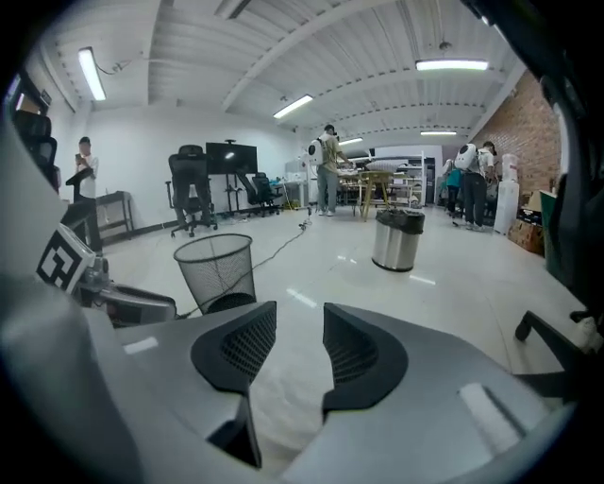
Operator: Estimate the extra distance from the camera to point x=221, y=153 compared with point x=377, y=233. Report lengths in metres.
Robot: 1.83 meters
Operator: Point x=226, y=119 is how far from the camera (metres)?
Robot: 2.75 meters
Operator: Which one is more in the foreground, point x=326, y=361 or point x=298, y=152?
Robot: point x=326, y=361
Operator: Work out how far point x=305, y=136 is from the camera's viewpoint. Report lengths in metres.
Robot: 4.70 meters
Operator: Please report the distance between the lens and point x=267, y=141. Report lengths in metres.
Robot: 3.75 meters
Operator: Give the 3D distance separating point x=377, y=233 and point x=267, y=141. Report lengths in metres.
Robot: 4.40 meters
